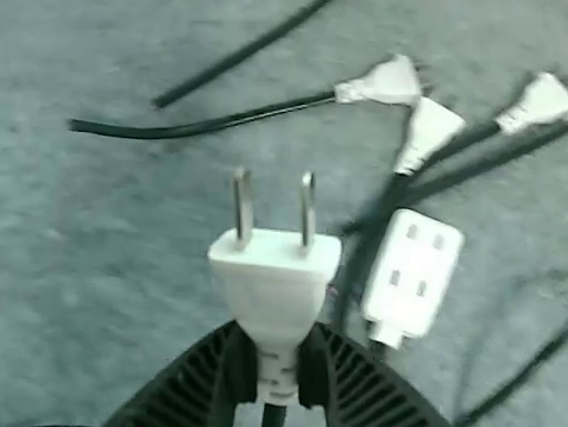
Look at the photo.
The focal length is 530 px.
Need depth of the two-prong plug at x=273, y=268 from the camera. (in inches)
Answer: Estimated at 4.0 inches.
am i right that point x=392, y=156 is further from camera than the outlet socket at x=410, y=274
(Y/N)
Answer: Y
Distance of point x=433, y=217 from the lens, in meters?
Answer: About 0.249 meters.
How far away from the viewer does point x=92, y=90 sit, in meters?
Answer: Roughly 0.265 meters from the viewpoint.
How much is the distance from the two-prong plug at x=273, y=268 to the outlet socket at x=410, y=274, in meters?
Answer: It comes to 0.134 meters.
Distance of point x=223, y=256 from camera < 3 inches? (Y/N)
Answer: N
